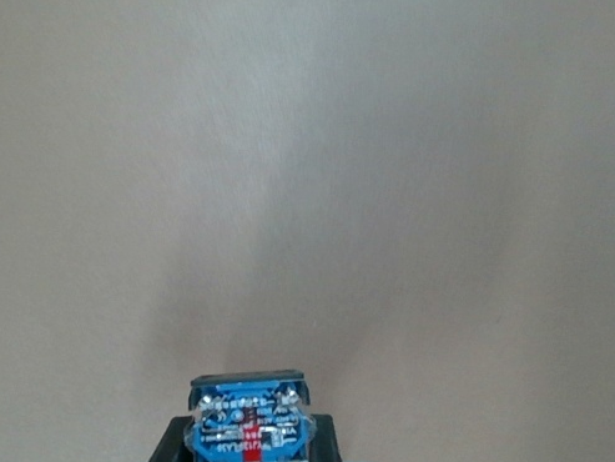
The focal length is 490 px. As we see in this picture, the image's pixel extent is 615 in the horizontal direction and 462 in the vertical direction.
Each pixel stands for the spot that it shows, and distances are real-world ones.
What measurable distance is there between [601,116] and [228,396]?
220 millimetres

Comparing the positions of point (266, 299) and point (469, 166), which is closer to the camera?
point (266, 299)

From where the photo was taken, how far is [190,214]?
203 mm

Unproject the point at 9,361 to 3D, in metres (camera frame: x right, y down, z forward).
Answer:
(-0.118, 0.052, 0.182)

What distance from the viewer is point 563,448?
0.21m

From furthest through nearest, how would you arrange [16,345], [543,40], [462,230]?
[543,40] → [462,230] → [16,345]

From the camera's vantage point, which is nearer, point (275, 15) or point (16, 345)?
point (16, 345)

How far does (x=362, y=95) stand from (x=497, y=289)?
0.11m

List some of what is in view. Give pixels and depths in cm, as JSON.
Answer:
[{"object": "button", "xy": [251, 435], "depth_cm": 12.5}]

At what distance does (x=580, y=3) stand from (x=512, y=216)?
117 mm

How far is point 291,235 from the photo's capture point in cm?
20.8

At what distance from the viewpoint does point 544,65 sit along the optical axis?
0.794 feet

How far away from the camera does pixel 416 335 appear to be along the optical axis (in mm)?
207

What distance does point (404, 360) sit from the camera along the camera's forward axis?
0.669 ft

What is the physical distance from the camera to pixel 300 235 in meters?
0.21

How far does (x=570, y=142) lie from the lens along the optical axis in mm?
236

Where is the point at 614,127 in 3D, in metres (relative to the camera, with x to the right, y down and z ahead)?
(0.146, -0.049, 0.241)

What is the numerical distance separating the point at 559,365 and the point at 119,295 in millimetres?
191
